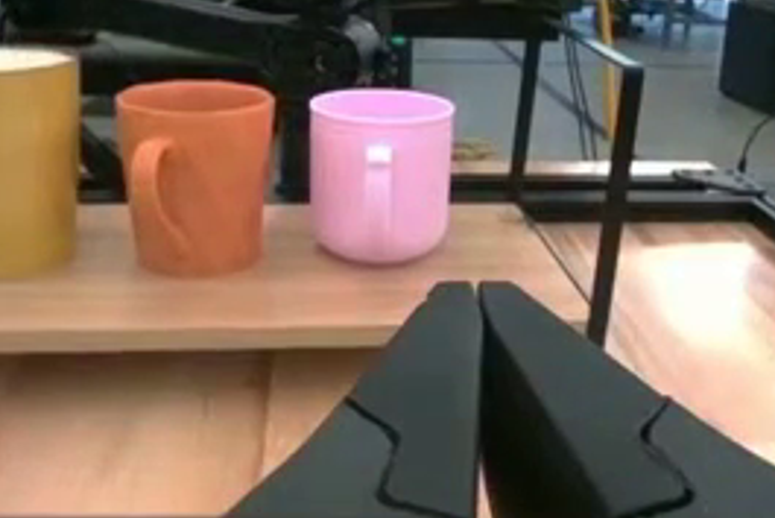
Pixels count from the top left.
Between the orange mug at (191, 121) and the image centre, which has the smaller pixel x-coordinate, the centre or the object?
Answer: the object
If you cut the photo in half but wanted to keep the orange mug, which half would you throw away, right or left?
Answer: right
